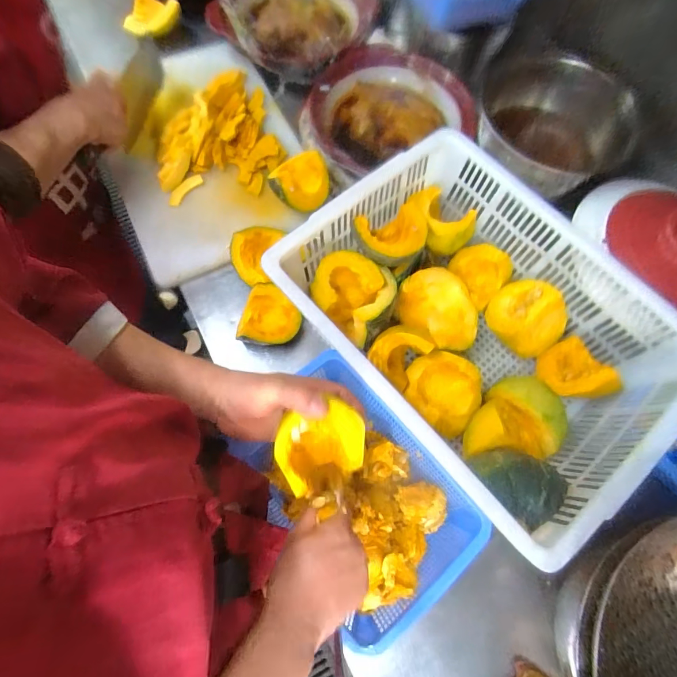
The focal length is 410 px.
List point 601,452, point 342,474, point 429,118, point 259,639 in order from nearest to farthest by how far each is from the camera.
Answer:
point 259,639 → point 342,474 → point 601,452 → point 429,118

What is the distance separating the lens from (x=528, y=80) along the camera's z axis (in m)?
0.762

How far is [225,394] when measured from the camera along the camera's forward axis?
38.8cm

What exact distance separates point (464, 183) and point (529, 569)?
57.3cm

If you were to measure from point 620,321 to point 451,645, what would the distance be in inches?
19.78

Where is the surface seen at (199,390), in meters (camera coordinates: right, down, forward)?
(-0.131, 0.049, 0.389)

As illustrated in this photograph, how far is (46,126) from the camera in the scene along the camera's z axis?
1.634ft

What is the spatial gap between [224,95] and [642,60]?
0.775 meters

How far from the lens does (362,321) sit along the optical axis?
54.6 centimetres

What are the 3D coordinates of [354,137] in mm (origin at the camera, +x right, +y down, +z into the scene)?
(28, -356, 730)

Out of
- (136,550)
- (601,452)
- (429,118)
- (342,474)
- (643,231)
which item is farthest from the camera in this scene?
(429,118)

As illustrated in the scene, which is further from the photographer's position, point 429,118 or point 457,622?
point 429,118

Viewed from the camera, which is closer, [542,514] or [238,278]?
[542,514]

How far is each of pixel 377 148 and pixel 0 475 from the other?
2.410 ft

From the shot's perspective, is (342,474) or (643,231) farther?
(643,231)

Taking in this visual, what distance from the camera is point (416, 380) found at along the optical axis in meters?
0.611

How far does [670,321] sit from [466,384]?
10.84 inches

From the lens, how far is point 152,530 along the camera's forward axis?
0.804ft

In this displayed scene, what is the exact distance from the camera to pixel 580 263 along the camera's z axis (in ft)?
1.939

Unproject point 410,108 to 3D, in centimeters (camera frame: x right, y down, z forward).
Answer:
(13.4, -42.7, 76.4)

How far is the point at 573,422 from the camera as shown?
62.3 centimetres

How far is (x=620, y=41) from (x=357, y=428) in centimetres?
89.5

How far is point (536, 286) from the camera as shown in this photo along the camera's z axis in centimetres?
62.7
